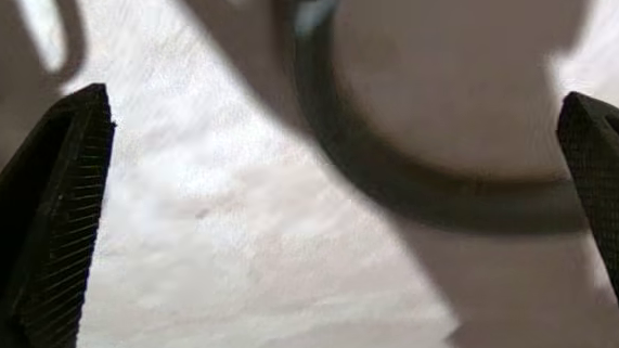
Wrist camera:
Question: Which is the closer of the two, point (589, 271) or point (204, 175)? Answer in a sentence.
Answer: Between point (204, 175) and point (589, 271), the nearer to the camera turns out to be point (204, 175).

Question: farther from camera: point (141, 196) or point (493, 176)? Answer in a sentence.
Answer: When point (141, 196) and point (493, 176) are compared by camera distance, the farther is point (493, 176).

Question: Give me the direct distance from point (589, 271) to point (204, 175). Answer in a sentence.
Answer: Point (589, 271) and point (204, 175) are 9.8 inches apart.

Question: Is point (196, 174) less than 20 inches away from where the picture was taken?
Answer: Yep.

